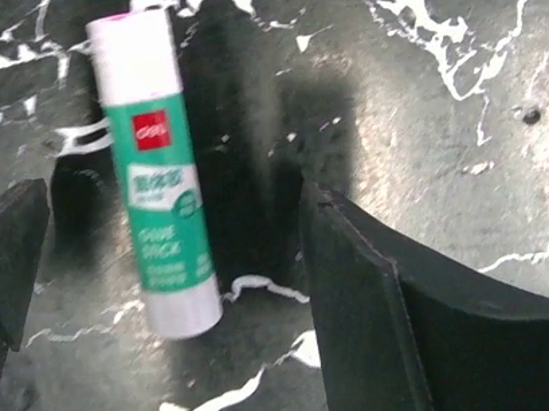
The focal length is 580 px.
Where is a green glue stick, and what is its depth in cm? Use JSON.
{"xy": [133, 43], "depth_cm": 13.7}
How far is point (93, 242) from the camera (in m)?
0.163
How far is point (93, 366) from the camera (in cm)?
16.9
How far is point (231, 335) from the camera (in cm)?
16.4
